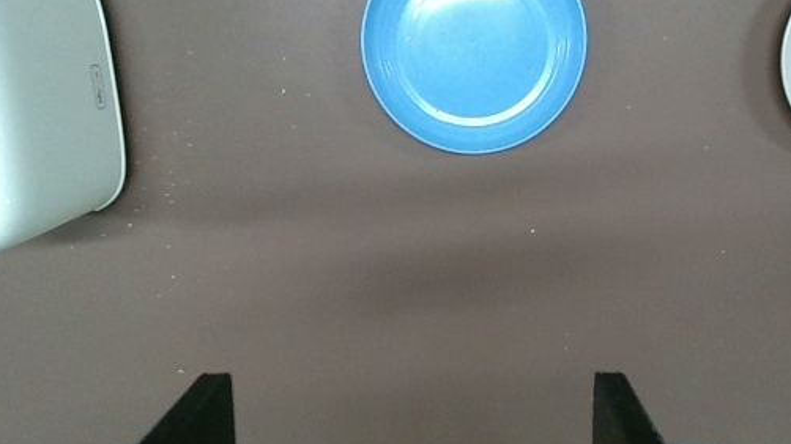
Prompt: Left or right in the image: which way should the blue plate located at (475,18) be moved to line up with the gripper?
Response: left

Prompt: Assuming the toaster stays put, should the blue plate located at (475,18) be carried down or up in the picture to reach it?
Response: down

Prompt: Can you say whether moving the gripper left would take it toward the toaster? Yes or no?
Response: yes

